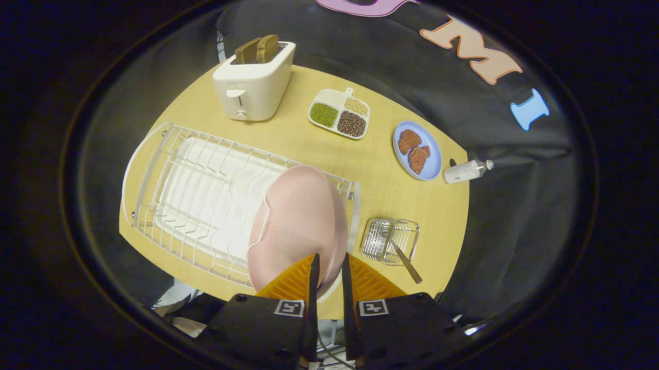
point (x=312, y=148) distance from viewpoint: 0.371 meters
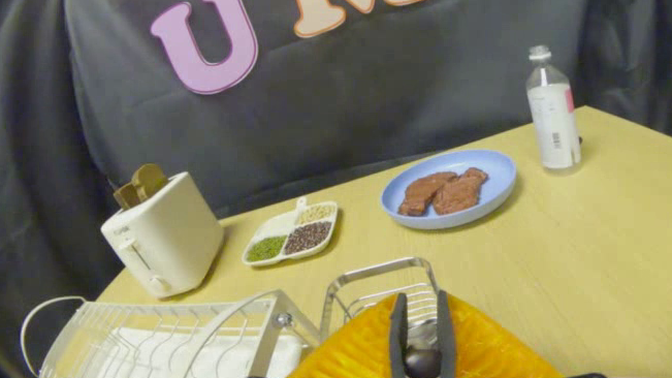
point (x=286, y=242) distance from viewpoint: 0.503 meters
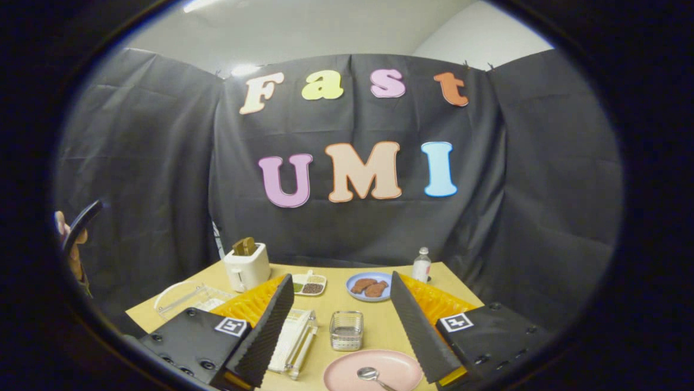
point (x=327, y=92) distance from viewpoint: 0.936 meters
